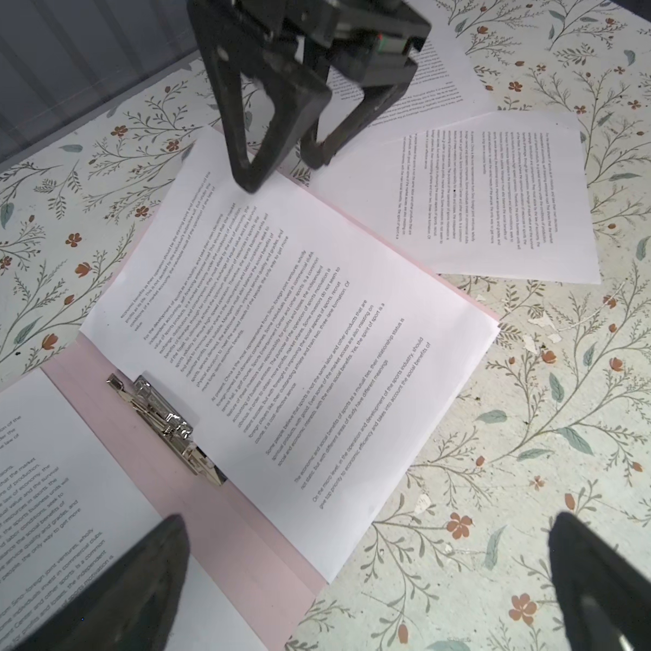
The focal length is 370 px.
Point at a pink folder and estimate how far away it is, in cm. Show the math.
Location: (234, 527)
Edges: (63, 352), (301, 620)
Size in the image = √((301 − 63)² + (620 − 352)²) = 358 px
Actual size ≈ 30.0 cm
Depth = focal length × actual size ÷ size in the image = 370 × 30.0 ÷ 358 = 31.0 cm
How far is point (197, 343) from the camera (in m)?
0.330
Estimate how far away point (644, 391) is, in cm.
30.9
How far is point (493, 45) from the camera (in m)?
0.472
